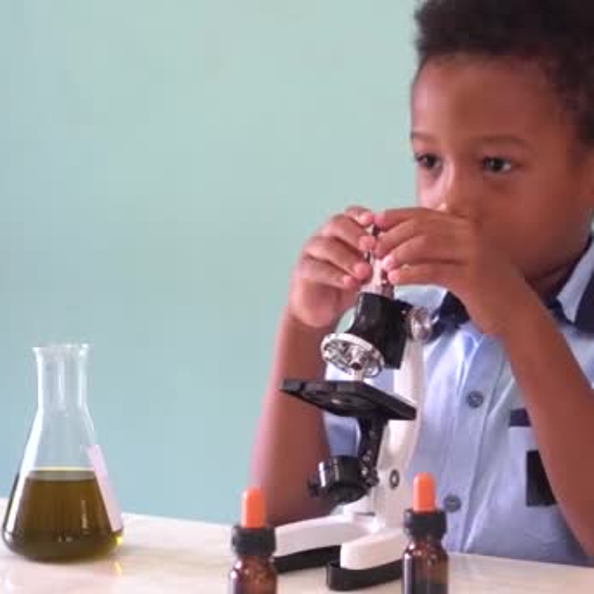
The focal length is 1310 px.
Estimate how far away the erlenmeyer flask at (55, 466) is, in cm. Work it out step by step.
Opposite edges: (63, 343), (62, 562)
Real size ~ 18.4 cm
Size in pixels = sqrt((63 - 62)**2 + (562 - 343)**2) = 219 px
Depth = focal length * real size / size in pixels = 1310 * 18.4 / 219 = 110.1 cm
